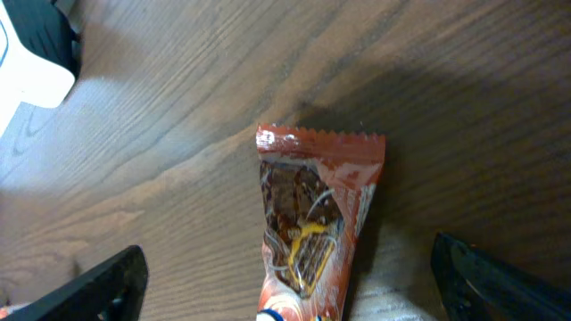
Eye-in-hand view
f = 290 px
[request] A vertical partition drawn in the image halfway between the red snack bar wrapper located at x=322, y=166 and the white barcode scanner located at x=38, y=37 splits the picture in two. Which part holds the red snack bar wrapper located at x=322, y=166: right or left?
[reply] right
[request] Suppose a depth-based mist overlay is applied to the picture. Which of the red snack bar wrapper located at x=322, y=166 or the white barcode scanner located at x=38, y=37 would be hidden more by the mist?
[reply] the white barcode scanner
[request] Which vertical edge of the picture, left or right, is furthest from the white barcode scanner located at x=38, y=37?
[reply] right
